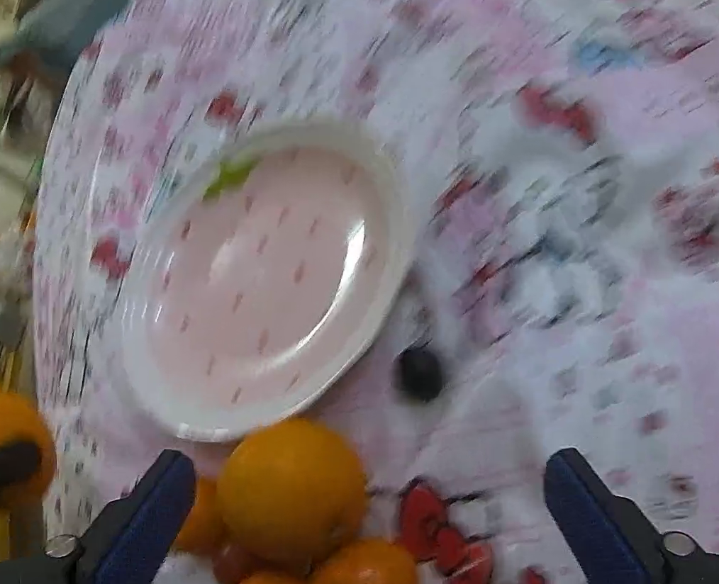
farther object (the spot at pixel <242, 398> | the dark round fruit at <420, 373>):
spot at pixel <242, 398>
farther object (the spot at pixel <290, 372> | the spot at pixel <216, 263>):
spot at pixel <216, 263>
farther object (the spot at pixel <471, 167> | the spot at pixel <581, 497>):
spot at pixel <471, 167>
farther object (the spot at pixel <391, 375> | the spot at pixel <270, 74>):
spot at pixel <270, 74>
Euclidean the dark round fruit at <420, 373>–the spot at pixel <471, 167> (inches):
4.2
